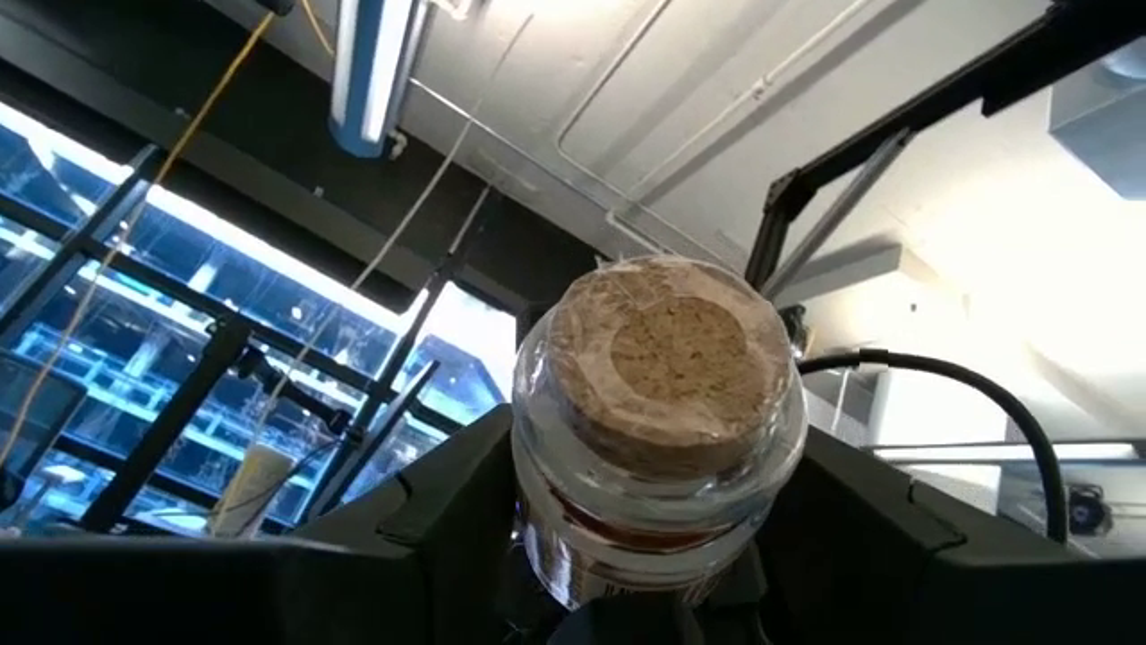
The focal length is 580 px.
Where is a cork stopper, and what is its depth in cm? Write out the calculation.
Location: (670, 355)
Edge pixels: (548, 368), (788, 368)
Apparent span = 788 − 548 = 240 px
Actual span ≈ 3.1 cm
Distance from the camera = focal length × actual span ÷ apparent span = 580 × 3.1 ÷ 240 = 7.5 cm
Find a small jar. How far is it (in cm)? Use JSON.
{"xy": [663, 427], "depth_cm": 6.8}
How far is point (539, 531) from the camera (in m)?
0.091
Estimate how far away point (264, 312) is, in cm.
300.8
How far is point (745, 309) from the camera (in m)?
0.079
